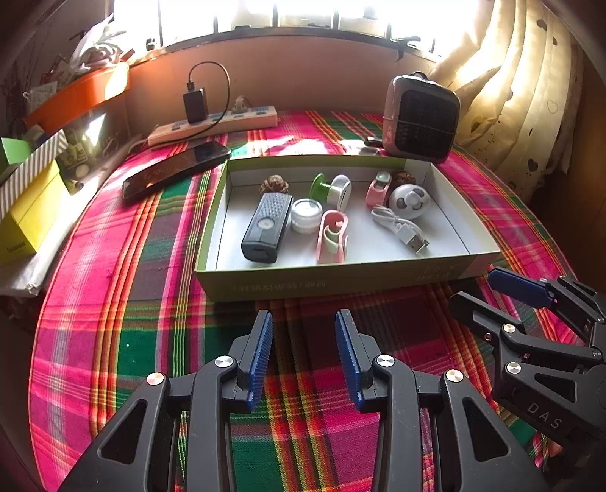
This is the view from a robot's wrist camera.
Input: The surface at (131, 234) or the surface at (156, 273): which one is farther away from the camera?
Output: The surface at (131, 234).
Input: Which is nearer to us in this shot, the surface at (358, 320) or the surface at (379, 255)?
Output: The surface at (358, 320).
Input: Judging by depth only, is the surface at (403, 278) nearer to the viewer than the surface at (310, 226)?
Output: Yes.
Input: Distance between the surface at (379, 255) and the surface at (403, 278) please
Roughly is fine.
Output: 38 mm.
